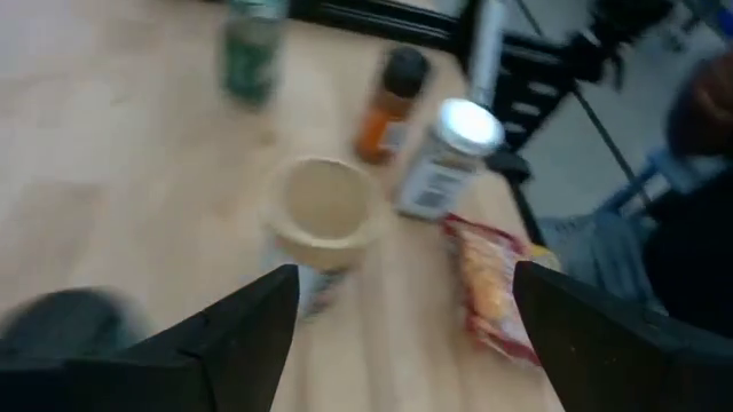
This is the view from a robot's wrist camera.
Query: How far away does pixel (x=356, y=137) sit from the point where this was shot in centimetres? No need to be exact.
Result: About 36 centimetres.
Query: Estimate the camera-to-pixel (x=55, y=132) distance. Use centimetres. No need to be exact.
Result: About 29 centimetres.
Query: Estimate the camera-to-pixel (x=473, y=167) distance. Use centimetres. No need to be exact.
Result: About 28 centimetres.
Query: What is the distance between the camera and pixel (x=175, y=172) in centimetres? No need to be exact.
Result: About 30 centimetres.
